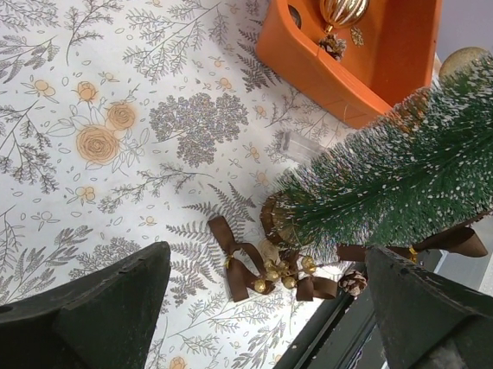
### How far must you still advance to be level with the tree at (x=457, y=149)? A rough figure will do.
Approx. 7 cm.

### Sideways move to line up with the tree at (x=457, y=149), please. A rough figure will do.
Right: 11 cm.

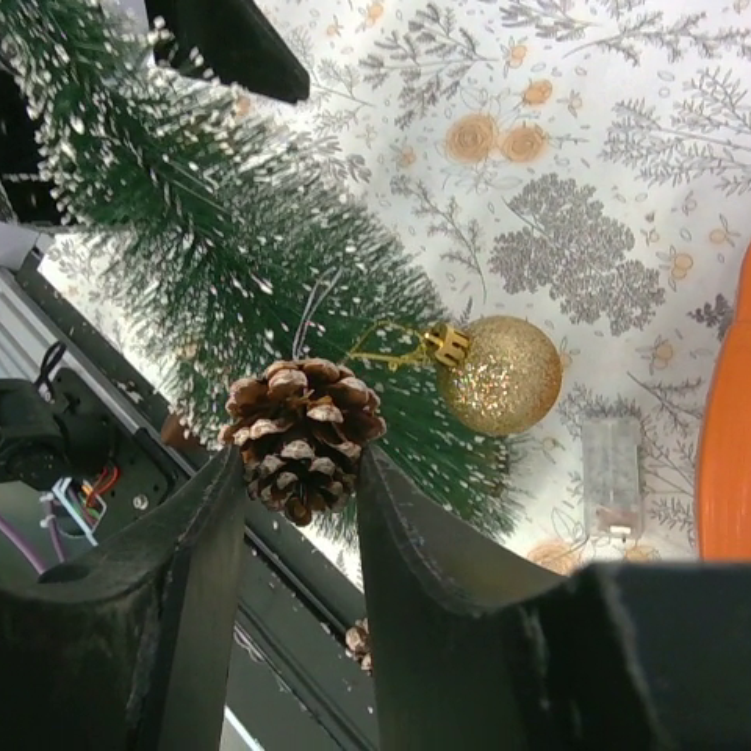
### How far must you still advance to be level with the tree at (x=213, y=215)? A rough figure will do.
Approx. 5 cm.

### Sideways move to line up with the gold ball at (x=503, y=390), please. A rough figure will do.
Right: 6 cm.

